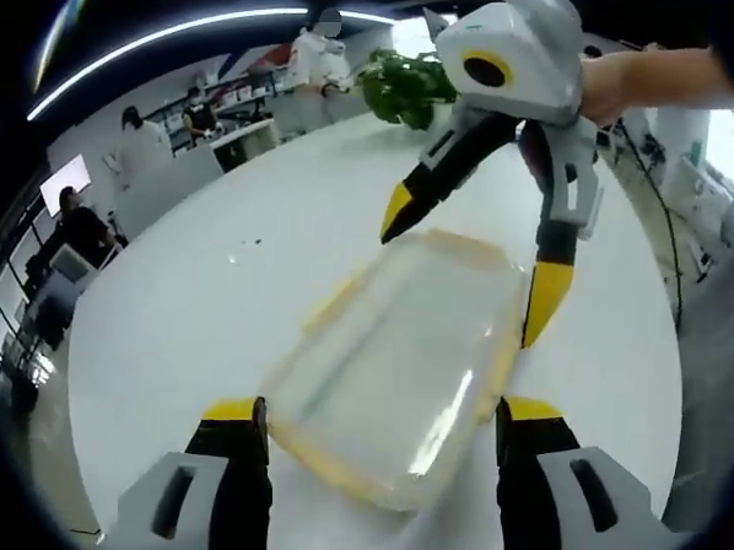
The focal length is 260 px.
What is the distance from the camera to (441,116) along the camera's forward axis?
570 mm

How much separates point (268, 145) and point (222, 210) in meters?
2.885

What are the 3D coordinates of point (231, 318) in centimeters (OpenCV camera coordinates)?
(-15.7, 4.9, 26.8)

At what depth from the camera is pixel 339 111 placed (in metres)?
1.210

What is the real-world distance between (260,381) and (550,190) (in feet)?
0.839

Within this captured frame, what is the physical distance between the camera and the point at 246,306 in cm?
27.9

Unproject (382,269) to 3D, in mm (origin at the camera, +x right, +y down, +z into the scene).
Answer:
(15, -5, 253)

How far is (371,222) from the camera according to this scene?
1.193 feet

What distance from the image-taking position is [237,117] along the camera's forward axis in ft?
12.222

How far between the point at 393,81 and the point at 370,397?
680 millimetres

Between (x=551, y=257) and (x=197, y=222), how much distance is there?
0.657 metres

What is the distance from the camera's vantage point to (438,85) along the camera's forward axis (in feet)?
1.685

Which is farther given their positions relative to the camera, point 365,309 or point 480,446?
point 365,309

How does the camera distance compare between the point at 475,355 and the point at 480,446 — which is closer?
the point at 480,446

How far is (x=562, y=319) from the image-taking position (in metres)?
0.195

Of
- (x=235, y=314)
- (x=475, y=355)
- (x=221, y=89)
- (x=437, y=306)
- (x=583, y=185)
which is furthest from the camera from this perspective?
(x=221, y=89)

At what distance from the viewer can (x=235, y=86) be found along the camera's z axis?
11.125ft

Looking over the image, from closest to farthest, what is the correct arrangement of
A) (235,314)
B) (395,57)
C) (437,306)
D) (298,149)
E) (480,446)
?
(480,446) → (437,306) → (235,314) → (395,57) → (298,149)

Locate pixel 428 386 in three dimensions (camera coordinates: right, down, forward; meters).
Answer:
(0.043, 0.079, 0.169)

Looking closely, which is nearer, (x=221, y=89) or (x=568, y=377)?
(x=568, y=377)

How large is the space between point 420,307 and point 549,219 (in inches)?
5.38

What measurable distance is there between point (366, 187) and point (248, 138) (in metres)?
3.244

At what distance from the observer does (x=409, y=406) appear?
0.160 metres
